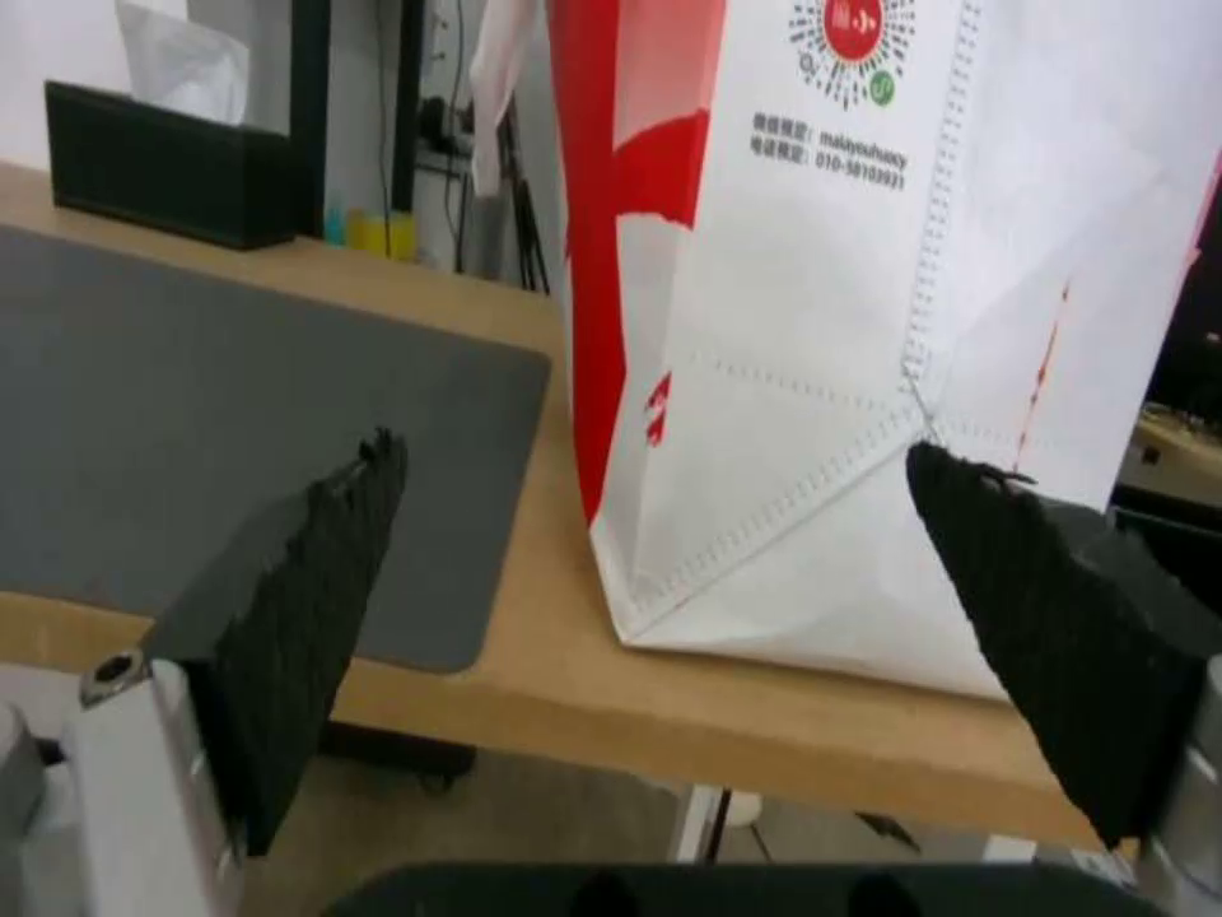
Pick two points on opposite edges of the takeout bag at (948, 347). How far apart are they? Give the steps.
Actual size ≈ 24.0 cm
Edge pixels: (569, 347), (1158, 347)
Size in pixels = 1158 − 569 = 589 px
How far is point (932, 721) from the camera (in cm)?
26.7
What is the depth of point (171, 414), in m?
0.35
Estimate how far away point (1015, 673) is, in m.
0.10
